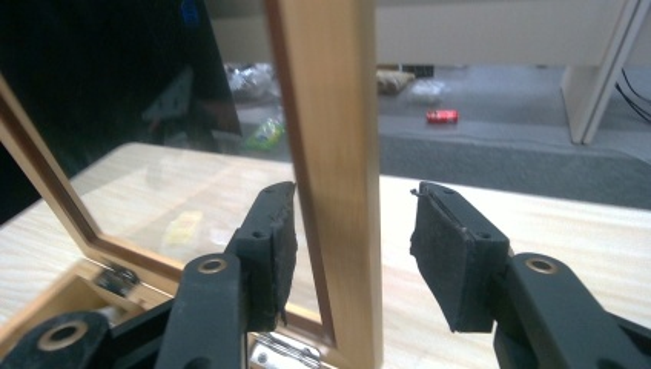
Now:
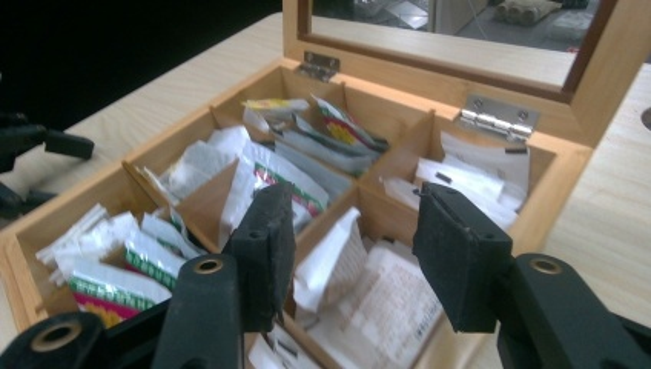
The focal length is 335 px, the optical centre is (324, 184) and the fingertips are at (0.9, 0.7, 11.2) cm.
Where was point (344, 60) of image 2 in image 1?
[140, 273]
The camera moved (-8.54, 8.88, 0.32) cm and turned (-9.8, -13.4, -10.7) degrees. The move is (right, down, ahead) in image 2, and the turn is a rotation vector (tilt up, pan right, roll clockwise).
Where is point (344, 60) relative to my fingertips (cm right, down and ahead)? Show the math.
Same point in image 1: (140, 273)
Lens distortion: small
Without the rotation = (140, 273) rotated by (9.8, 13.4, 10.7) degrees = (228, 184)
Shift in y = 184 - 60 = 124 px
Pixels from centre = 184 - 184 = 0 px
Depth = (focal length * move down - pixels from centre * move ahead) / shift = (335 * 8.88 - 0 * 0.32) / 124 = (2974.8 - 0) / 124 = 2974.8 / 124 = 24.0 cm
Right of the camera = (x - centre x) * depth / focal length = (344 - 324) * 24.0 / 335 = 1.4 cm
Down from the camera = (y - centre y) * depth / focal length = (60 - 184) * 24.0 / 335 = -8.9 cm
From the fingertips = (right, down, depth) - fingertips = (1.4, -8.9, 24.0) - (0.9, 0.7, 11.2) = (0.5, -9.6, 12.8) cm
Between the fingers? no
